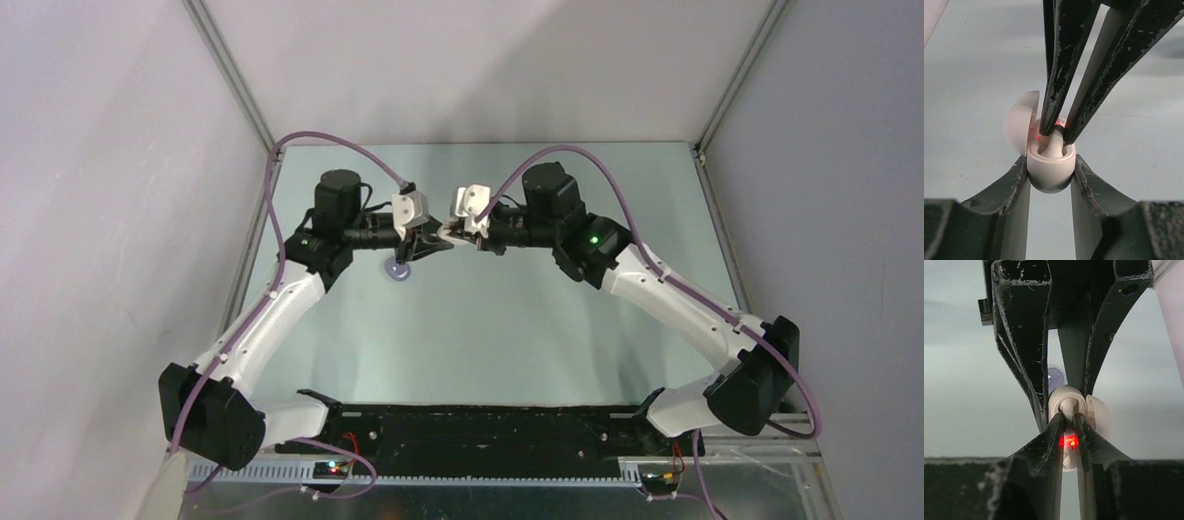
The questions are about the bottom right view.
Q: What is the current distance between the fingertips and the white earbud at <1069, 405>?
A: 0.8 centimeters.
